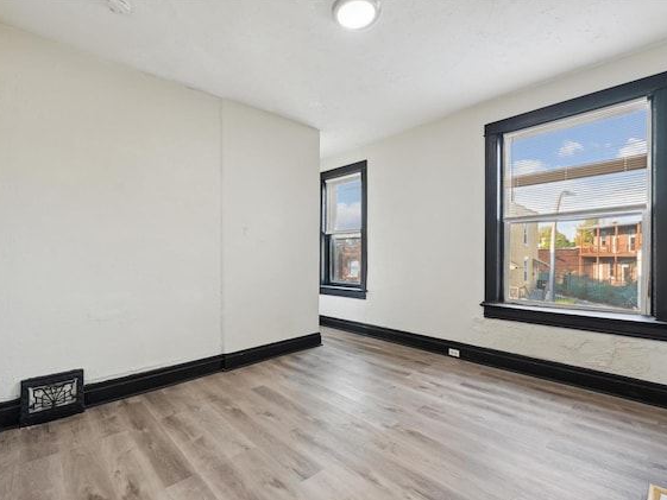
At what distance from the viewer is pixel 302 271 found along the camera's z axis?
3922 millimetres

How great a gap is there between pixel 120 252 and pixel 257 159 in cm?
160

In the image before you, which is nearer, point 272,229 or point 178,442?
point 178,442

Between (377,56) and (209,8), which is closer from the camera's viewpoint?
(209,8)

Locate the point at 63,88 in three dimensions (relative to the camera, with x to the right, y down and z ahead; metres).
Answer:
(-1.94, -1.16, 2.32)

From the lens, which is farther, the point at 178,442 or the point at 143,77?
the point at 143,77

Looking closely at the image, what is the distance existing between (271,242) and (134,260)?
53.5 inches

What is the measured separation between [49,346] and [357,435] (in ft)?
7.18

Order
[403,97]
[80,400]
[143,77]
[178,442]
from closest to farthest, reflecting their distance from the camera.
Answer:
[178,442], [80,400], [143,77], [403,97]

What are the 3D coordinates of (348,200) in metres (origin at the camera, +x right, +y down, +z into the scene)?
(0.23, -0.76, 5.01)

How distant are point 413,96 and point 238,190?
77.1 inches

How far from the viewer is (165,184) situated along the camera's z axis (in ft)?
9.21

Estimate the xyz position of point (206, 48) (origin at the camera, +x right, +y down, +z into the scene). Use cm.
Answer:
(-94, -149, 241)

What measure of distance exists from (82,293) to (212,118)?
6.15 feet

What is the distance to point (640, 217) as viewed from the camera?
2638mm

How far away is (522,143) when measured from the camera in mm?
3279

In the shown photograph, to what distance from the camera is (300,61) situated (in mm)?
2587

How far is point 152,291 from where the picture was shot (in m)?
2.74

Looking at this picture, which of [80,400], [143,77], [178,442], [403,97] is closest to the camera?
[178,442]

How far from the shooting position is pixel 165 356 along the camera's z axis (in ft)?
9.23

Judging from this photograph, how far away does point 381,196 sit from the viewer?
4433 mm

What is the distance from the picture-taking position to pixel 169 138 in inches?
112

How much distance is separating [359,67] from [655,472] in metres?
3.14
